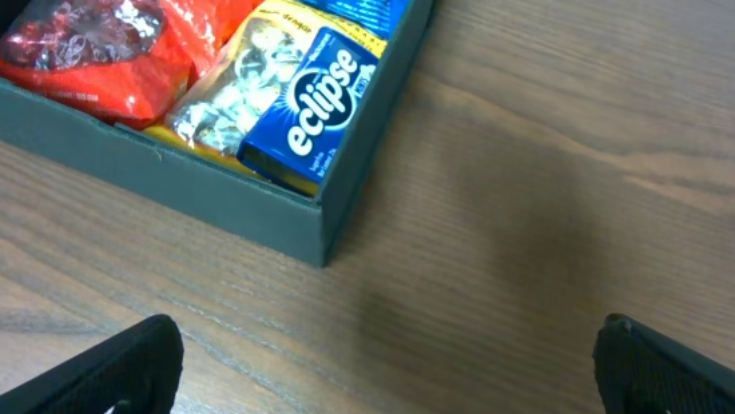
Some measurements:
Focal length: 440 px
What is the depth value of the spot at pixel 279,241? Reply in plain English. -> 7.7 in.
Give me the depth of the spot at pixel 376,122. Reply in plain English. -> Looks like 8.5 in.
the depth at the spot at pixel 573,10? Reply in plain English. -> The spot at pixel 573,10 sits about 12.0 in away.
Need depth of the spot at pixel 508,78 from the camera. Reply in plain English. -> Around 10.8 in.
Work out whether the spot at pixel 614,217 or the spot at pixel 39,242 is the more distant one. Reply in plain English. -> the spot at pixel 614,217
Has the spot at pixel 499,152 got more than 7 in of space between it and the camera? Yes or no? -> Yes
